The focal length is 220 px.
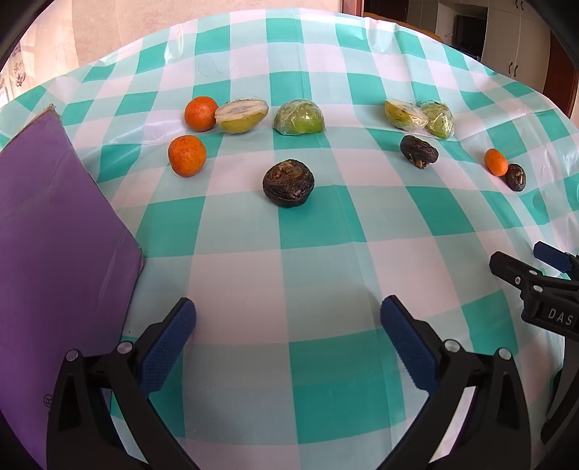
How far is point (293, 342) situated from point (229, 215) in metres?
0.098

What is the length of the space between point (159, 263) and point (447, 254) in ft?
0.670

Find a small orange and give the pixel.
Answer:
[496, 162]

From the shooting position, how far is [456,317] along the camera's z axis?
106mm

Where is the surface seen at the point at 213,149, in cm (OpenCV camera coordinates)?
(-8.0, -9.4, 21.3)

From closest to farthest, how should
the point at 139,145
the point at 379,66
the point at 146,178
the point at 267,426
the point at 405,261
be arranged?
the point at 267,426, the point at 405,261, the point at 146,178, the point at 139,145, the point at 379,66

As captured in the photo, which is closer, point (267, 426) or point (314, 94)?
point (267, 426)

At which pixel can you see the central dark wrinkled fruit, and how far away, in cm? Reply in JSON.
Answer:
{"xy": [288, 183], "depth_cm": 14.9}

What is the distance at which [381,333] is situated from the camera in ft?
0.346

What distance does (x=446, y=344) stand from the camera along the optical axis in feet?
0.197

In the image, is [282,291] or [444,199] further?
[444,199]

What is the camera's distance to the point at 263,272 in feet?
0.424

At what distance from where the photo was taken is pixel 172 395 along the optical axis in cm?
8.4

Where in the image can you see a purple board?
[54,235]

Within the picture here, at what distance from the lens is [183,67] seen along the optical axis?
9.43 inches

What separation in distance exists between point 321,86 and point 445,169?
20.0 centimetres

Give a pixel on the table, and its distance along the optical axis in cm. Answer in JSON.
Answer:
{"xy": [326, 253], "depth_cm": 13.7}

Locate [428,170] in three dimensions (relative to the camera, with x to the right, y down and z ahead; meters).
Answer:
(0.148, -0.072, 0.196)

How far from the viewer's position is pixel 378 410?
0.080m

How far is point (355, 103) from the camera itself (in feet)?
0.872

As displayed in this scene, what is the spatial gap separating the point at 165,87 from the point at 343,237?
1.092 ft
